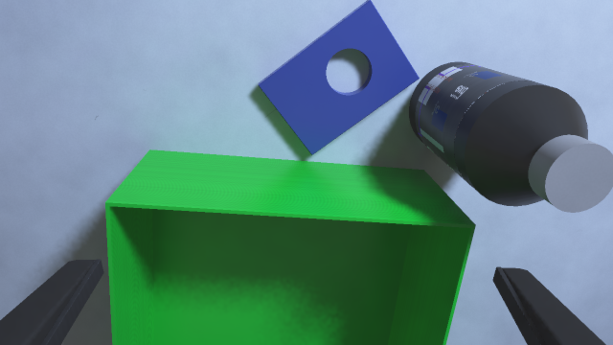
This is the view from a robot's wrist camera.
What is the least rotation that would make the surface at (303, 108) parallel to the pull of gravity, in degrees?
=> 90 deg
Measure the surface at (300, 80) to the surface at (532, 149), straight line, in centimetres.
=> 15 cm
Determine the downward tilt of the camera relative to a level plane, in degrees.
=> 70 deg
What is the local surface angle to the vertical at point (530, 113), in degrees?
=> 33 deg
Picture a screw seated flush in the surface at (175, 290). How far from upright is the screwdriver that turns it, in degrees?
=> 0 deg
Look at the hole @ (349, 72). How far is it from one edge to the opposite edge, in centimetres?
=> 3 cm
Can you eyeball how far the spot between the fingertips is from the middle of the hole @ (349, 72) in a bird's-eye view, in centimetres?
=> 5 cm
